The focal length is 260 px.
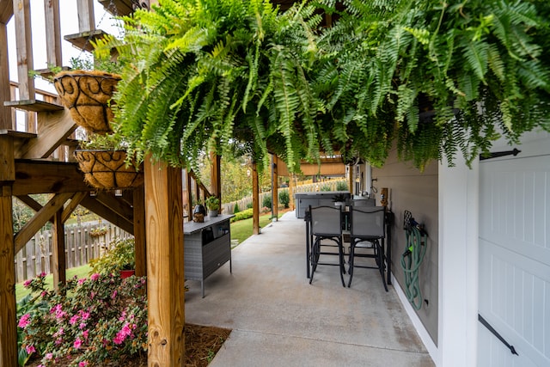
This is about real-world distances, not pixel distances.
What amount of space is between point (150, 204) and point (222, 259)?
267 centimetres

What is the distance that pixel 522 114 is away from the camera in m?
0.70

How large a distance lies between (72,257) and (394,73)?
6.05 m

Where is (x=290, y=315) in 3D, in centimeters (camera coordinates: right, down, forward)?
(16, 140, 272)

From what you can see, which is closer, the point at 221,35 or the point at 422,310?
the point at 221,35

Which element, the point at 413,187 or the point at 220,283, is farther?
the point at 220,283

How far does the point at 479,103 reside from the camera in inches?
35.9

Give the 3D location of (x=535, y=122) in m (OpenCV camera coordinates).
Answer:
(0.69, -0.16, 0.68)

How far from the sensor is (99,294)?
218cm

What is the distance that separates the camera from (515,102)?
65cm

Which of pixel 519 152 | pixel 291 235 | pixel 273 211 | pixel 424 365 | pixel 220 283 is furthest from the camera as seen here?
pixel 273 211

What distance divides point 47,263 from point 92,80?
5.01m

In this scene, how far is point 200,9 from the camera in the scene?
27.8 inches

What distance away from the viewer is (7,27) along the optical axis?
6.03 feet

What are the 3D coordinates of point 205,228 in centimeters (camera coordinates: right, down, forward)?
(-86, 56, 321)

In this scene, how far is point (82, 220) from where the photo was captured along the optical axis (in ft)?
21.7

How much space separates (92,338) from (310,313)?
1.95 meters

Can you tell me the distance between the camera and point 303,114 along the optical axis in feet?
2.55

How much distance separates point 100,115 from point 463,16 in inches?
49.2

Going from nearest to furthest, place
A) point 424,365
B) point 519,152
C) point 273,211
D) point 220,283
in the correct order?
point 519,152 < point 424,365 < point 220,283 < point 273,211

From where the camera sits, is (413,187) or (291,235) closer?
(413,187)

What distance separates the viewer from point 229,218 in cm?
392

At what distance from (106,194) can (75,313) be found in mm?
1376
